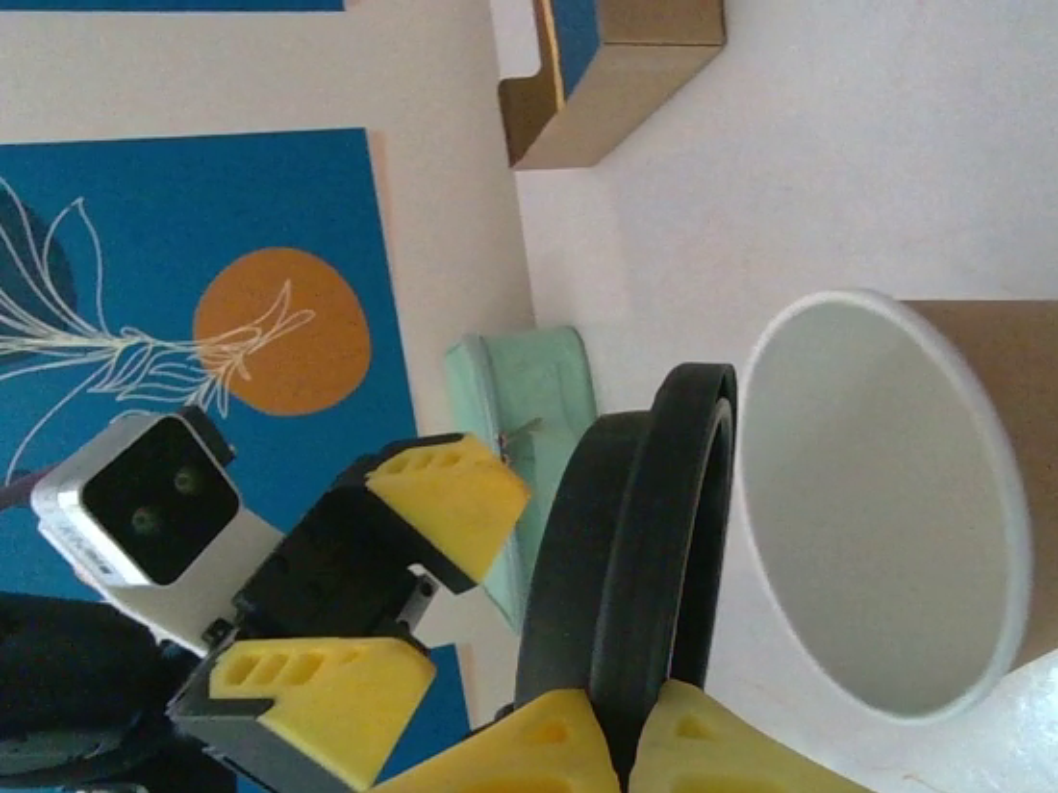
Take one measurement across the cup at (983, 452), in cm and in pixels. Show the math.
Actual size: about 7.0 cm
Edge pixels: (983, 303), (983, 695)
Size in pixels = 695 - 303 = 392 px
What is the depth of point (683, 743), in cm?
7.7
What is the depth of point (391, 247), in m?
0.76
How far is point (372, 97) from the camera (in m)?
0.74
